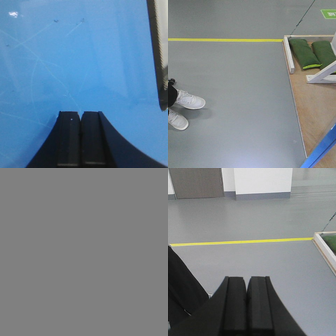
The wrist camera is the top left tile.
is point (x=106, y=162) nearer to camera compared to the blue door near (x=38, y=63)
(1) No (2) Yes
(2)
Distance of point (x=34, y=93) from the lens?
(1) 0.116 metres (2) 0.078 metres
(1)
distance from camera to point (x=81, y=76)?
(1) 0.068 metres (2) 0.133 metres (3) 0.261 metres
(2)
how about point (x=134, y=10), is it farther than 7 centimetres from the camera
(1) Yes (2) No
(1)
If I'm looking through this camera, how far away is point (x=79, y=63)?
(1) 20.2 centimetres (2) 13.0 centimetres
(2)
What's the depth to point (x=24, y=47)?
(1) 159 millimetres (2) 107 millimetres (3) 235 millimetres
(2)
